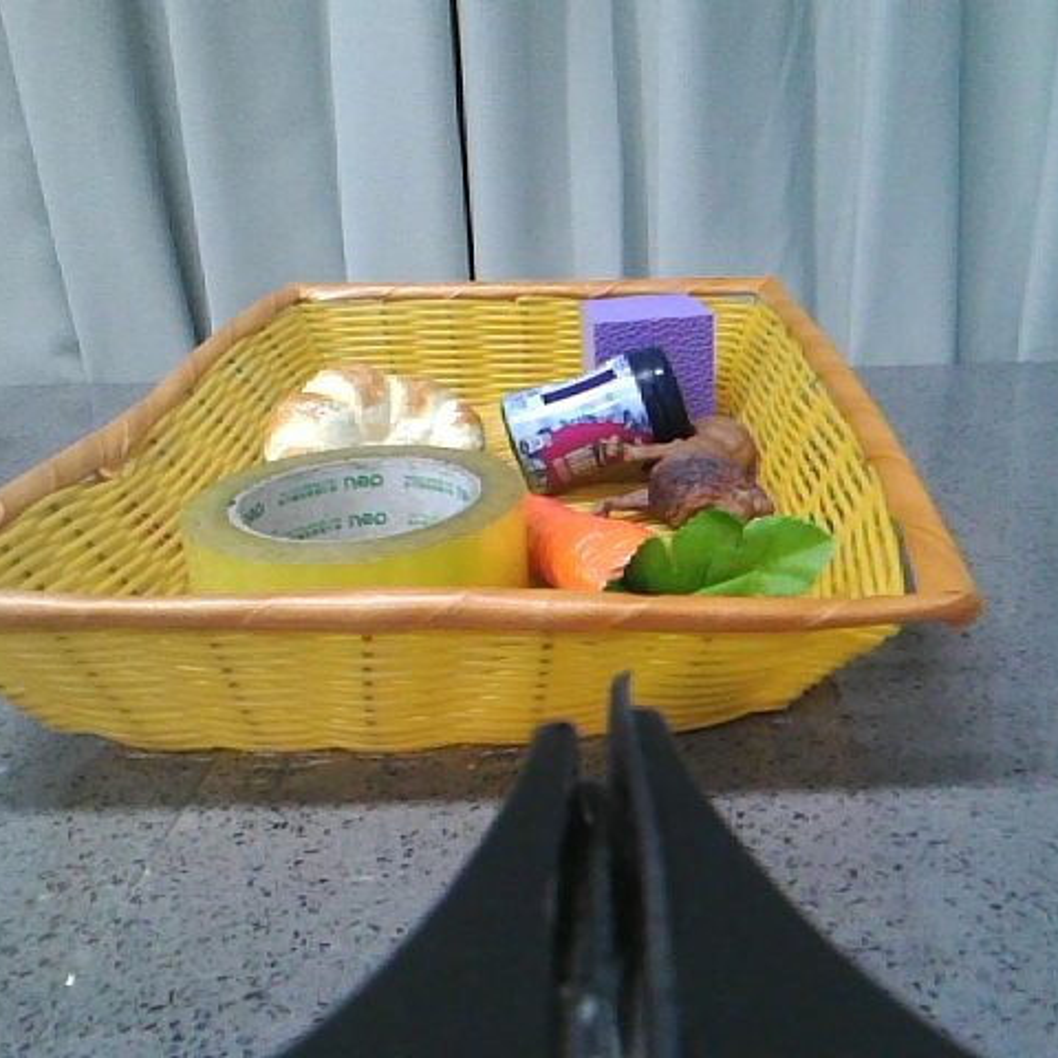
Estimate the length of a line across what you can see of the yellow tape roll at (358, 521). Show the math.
Physical span ≈ 10.5 cm
Opposite edges: (183, 522), (522, 513)
Apparent span = √((522 - 183)² + (522 - 513)²) = 339 px
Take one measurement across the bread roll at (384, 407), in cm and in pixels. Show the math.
Physical span ≈ 8.8 cm
Opposite edges: (274, 413), (468, 403)
Apparent span = √((468 - 274)² + (413 - 403)²) = 194 px
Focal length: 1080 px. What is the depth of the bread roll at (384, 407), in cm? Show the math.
Distance from the camera = focal length × physical span / apparent span = 1080 × 8.8 / 194 = 49.0 cm
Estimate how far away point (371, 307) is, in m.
0.605
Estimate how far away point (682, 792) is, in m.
0.094
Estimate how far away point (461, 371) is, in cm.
61.2
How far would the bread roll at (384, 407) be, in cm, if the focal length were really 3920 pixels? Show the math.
Distance from the camera = focal length × physical span / apparent span = 3920 × 8.8 / 194 = 177.8 cm
